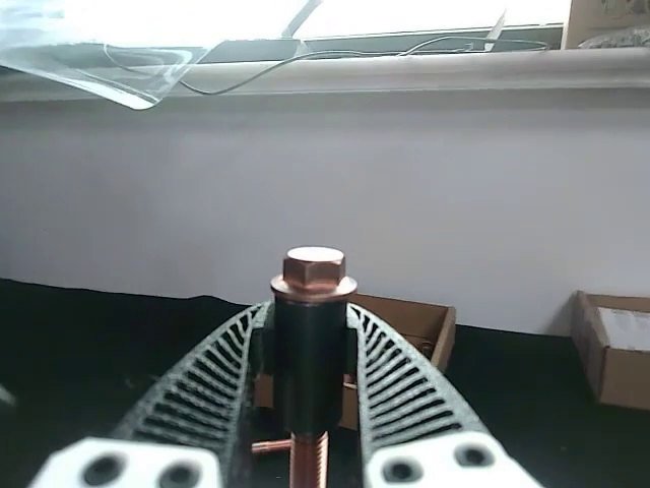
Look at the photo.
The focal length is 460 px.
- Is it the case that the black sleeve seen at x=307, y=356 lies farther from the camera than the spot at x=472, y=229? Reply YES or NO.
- NO
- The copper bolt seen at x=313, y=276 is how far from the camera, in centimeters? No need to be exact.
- roughly 12cm
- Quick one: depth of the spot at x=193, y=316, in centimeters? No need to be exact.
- roughly 57cm
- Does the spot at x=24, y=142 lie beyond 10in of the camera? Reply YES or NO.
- YES
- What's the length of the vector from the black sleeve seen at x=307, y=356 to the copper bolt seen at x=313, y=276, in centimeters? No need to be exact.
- roughly 2cm
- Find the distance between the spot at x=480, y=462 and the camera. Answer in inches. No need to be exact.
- roughly 3in
